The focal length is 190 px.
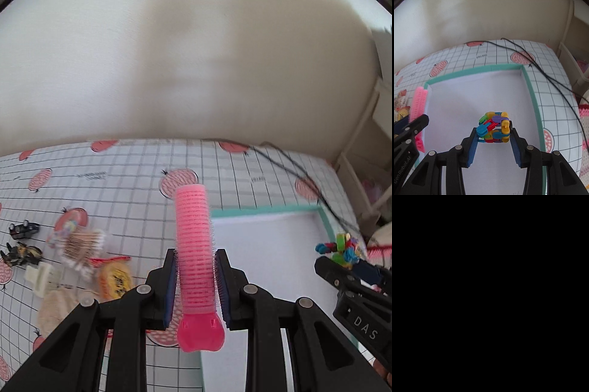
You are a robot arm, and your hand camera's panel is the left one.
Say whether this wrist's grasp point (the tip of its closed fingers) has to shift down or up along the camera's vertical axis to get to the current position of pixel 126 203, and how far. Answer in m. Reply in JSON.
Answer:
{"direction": "up", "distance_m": 0.031}

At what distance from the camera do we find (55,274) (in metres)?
0.192

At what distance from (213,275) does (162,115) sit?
0.397 m

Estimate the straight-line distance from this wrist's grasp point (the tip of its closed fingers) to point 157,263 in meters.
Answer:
0.113

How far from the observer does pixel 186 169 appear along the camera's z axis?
0.323m

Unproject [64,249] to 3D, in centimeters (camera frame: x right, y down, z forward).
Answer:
(-17.0, 6.6, 18.7)

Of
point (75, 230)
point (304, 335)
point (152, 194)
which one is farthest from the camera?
point (152, 194)

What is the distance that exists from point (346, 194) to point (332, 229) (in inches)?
5.60

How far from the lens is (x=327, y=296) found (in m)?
0.188

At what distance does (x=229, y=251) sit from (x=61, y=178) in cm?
34.5

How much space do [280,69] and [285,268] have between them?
0.381 metres

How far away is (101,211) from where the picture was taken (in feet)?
0.865

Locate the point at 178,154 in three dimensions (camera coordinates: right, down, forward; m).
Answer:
(-0.033, -0.078, 0.345)

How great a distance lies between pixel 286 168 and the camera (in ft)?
1.116

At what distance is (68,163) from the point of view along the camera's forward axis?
33.0 centimetres

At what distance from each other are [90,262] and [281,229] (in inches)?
10.47

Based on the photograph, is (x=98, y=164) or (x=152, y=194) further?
(x=98, y=164)

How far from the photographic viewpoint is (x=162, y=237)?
0.244 m

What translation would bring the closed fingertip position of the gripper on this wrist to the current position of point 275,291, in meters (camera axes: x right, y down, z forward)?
(0.103, 0.078, 0.070)

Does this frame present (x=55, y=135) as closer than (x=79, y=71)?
No

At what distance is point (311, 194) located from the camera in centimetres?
30.3

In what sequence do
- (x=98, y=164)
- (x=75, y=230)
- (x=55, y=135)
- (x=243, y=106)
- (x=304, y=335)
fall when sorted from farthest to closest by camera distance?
(x=55, y=135), (x=243, y=106), (x=98, y=164), (x=75, y=230), (x=304, y=335)

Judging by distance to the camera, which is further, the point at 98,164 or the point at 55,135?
the point at 55,135

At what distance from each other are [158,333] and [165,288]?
0.147 meters

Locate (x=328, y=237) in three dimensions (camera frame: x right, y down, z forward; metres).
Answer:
(0.221, 0.066, 0.245)

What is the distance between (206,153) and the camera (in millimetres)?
351

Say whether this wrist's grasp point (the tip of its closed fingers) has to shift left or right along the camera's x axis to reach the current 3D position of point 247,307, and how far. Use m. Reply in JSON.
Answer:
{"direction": "right", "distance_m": 0.024}
